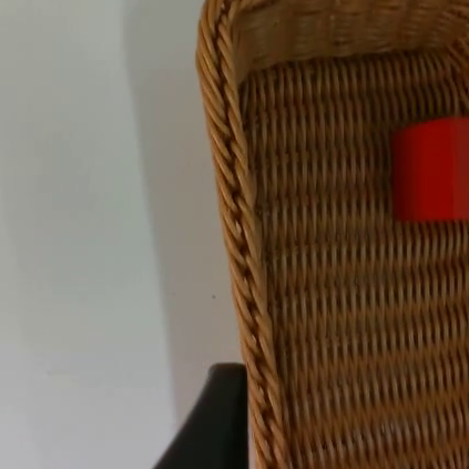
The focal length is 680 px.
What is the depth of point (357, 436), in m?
0.355
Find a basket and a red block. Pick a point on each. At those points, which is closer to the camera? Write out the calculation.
Basket: at (410, 348), depth ~ 36.5 cm
Red block: at (459, 169), depth ~ 32.1 cm
Depths: 32.1 < 36.5
Answer: red block
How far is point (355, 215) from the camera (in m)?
0.361
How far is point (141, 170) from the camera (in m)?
0.346
